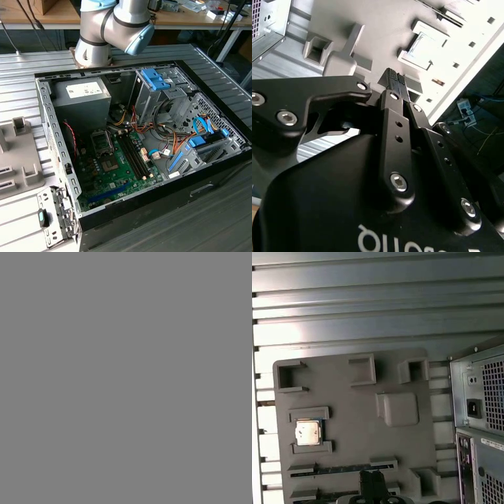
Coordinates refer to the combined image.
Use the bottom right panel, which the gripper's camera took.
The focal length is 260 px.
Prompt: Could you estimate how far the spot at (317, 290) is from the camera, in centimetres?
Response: ~37.2 centimetres

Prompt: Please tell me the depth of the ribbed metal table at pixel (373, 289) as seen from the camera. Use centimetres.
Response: ~38.0 centimetres

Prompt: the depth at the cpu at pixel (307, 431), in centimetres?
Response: ~33.8 centimetres

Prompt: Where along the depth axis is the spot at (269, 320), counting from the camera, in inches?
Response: ~14.3 inches

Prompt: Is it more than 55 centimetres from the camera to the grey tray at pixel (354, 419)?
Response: nope

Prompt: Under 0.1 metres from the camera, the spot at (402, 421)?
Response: nope

